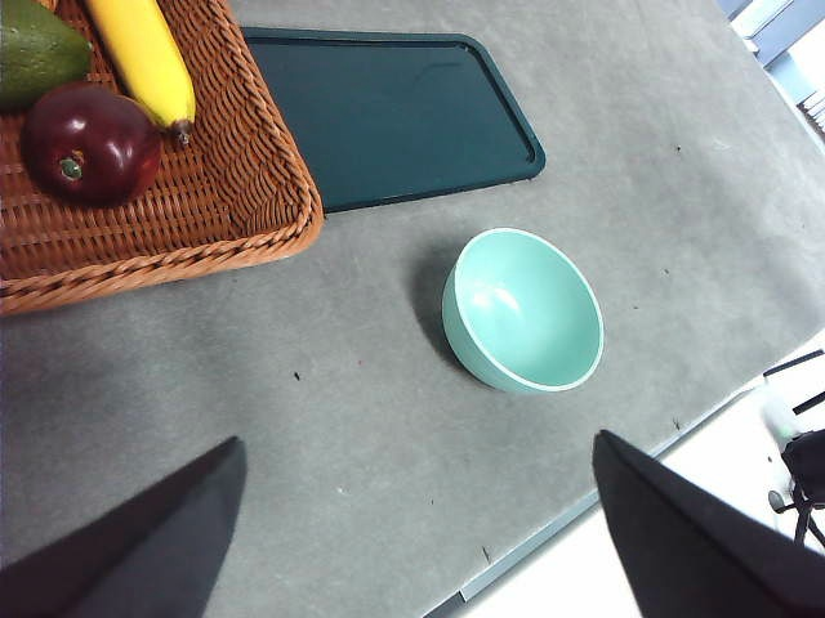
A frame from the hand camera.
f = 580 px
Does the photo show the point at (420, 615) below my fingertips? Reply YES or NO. YES.
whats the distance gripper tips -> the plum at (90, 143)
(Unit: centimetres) Roughly 25.8 cm.
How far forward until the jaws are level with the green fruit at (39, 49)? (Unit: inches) I'd say 9.0 in.
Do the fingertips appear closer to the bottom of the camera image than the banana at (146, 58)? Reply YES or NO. YES.
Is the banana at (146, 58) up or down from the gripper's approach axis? The gripper should go up.
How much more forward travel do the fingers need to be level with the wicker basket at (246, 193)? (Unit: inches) Around 10.2 in to go.
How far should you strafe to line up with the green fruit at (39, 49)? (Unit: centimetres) Approximately 20.1 cm left.
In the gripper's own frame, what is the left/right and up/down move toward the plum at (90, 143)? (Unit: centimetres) It's 16.4 cm left and 4.6 cm up in the gripper's frame.
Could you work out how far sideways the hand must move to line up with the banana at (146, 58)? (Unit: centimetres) Roughly 16.1 cm left for the banana at (146, 58).
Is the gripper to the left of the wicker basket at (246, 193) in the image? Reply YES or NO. NO
